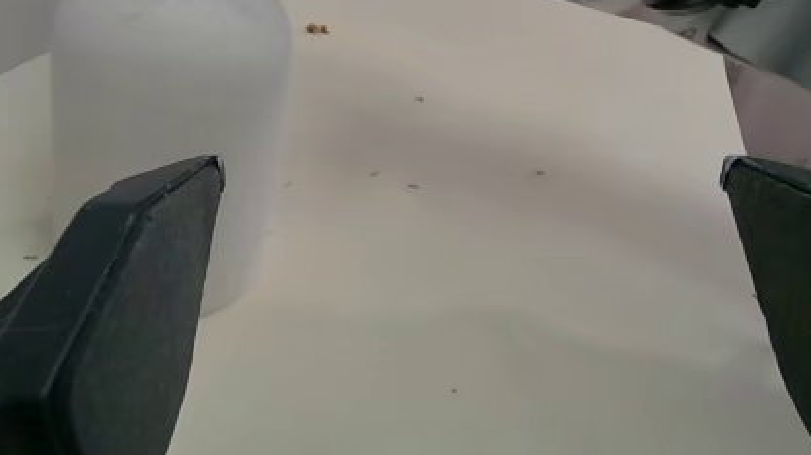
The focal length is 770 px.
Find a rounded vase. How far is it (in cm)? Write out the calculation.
Location: (174, 90)
Edges: (51, 80), (283, 118)
Size in the image = √((283 − 51)² + (118 − 80)²) = 235 px
Physical size ≈ 7.2 cm
Distance = focal length × physical size / size in the image = 770 × 7.2 / 235 = 23.6 cm
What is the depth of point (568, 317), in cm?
31.1
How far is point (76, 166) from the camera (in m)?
0.236
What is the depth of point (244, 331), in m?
0.276
